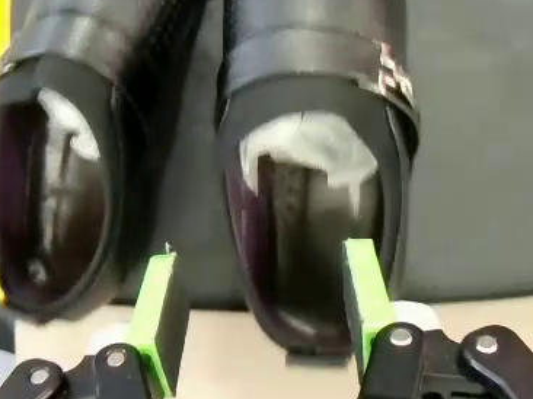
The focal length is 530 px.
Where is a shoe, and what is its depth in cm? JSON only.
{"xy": [318, 115], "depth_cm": 18.0}
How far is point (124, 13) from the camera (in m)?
0.214
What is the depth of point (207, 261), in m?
0.292
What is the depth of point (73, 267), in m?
0.258
